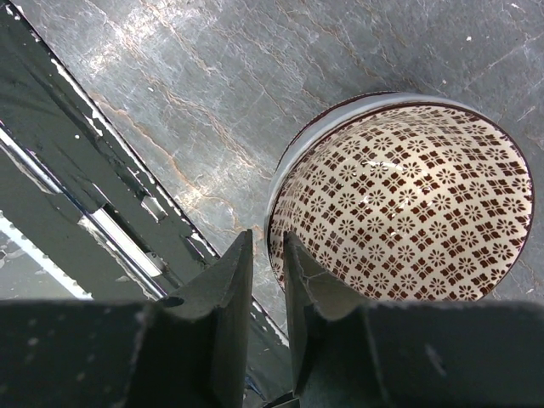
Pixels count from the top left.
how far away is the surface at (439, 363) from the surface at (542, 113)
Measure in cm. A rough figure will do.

25cm.

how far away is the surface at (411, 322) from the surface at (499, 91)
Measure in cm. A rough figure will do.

23cm.

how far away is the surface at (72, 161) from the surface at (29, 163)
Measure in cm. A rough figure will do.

3cm.

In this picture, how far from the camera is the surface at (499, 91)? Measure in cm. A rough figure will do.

21cm.

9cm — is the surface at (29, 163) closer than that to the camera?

No.

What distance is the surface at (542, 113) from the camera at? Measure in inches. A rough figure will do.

8in.

